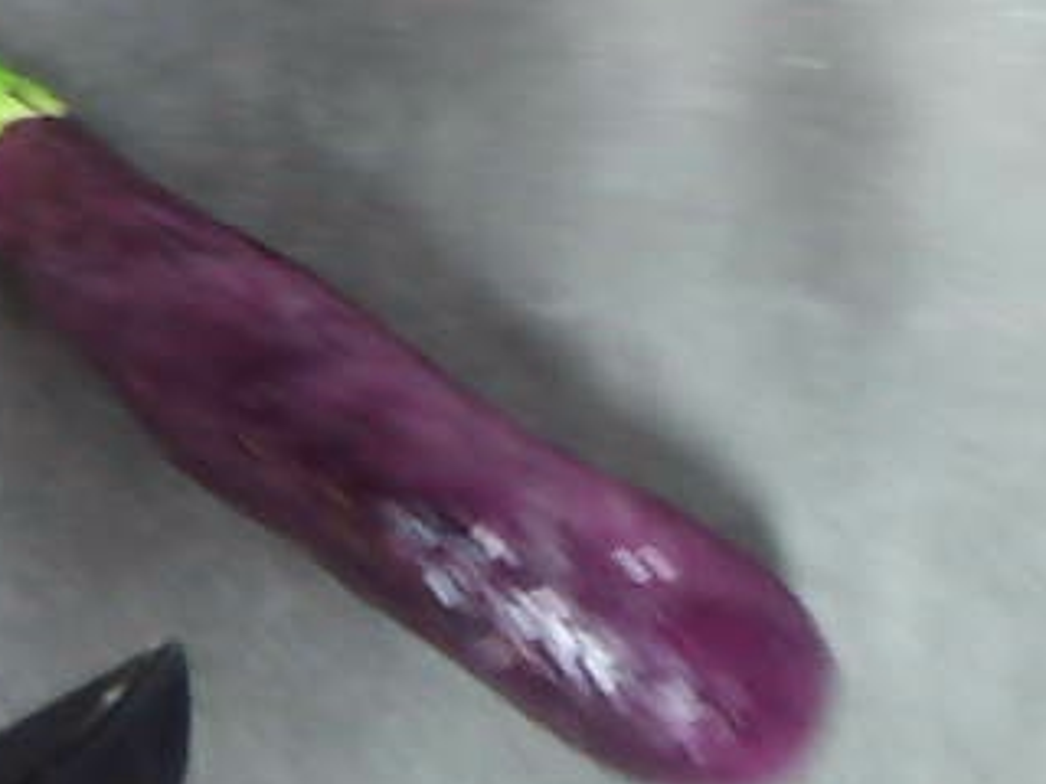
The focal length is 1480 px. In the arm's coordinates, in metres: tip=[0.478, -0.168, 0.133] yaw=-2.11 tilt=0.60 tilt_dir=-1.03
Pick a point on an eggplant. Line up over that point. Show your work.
Eggplant: at (374, 452)
Spot straight below the gripper: (483, 663)
Gap right in the picture ≈ -0.017 m
Gap up in the picture ≈ 0.030 m
Picture right, in the arm's axes = (cos(yaw), sin(yaw)) = (cos(-2.11), sin(-2.11)) = (-0.513, -0.858)
Picture up, in the arm's axes = (-sin(yaw), cos(yaw)) = (0.858, -0.513)
Move = gap right × picture right + gap up × picture up = -0.017 × (-0.513, -0.858) + 0.030 × (0.858, -0.513) = (0.034, -0.001) m
New position = tip + move = (0.478, -0.168) + (0.034, -0.001) = (0.512, -0.169) m
Length of the move = √(0.034² + (-0.001)²) = 0.034 m
Lined up before moving (within 0.02 m)? 0.034 ≥ 0.02, so no
